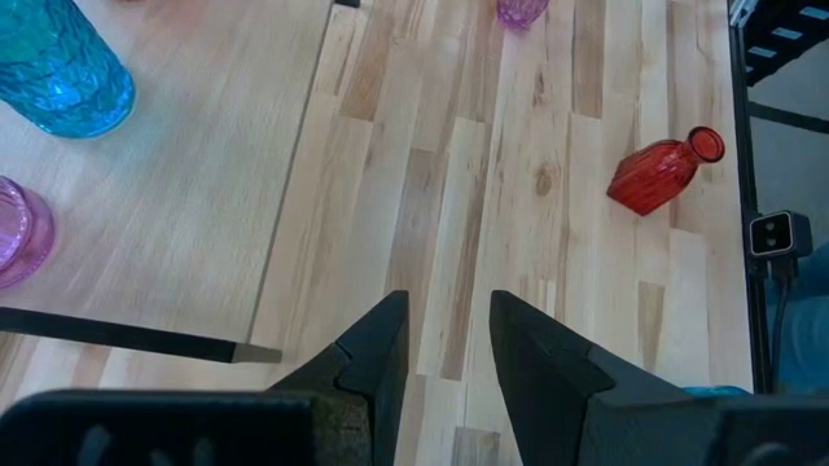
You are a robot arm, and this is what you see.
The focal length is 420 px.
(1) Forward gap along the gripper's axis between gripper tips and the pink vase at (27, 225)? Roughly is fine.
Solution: Around 12 cm forward.
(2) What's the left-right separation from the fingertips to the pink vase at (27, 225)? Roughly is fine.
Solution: About 22 cm left, I think.
